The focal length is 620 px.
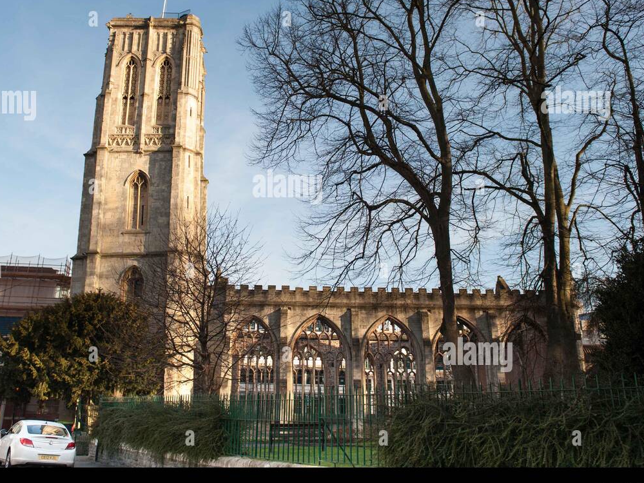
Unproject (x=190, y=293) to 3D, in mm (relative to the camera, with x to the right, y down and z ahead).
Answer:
(-4706, 1865, 21874)

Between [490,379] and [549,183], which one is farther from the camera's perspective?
[490,379]

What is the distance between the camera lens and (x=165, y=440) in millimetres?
13015

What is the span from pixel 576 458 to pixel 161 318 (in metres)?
21.9

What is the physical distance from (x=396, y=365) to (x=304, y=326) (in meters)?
5.46

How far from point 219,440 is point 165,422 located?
7.46ft

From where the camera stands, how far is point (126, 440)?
50.8ft

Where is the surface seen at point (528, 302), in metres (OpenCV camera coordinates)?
(5.09, 1.49, 15.59)

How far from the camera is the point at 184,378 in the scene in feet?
104

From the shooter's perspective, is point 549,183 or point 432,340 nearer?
point 549,183

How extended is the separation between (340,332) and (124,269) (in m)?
12.1

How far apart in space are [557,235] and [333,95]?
6.12 meters

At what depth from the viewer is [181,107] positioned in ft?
117

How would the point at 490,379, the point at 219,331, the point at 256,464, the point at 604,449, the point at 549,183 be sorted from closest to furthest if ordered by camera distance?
the point at 604,449 → the point at 256,464 → the point at 549,183 → the point at 219,331 → the point at 490,379

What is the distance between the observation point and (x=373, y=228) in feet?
47.7

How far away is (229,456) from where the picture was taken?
38.2 ft

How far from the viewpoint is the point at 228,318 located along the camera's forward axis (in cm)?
2529

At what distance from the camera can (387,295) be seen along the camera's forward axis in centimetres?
3304

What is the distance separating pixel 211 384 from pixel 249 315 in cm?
1073

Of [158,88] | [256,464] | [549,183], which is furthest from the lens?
[158,88]

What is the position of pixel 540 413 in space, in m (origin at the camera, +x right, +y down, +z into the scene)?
(3.08, 2.43, 9.00)

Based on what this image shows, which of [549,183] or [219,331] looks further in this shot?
[219,331]

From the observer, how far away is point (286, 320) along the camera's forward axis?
32.2 meters
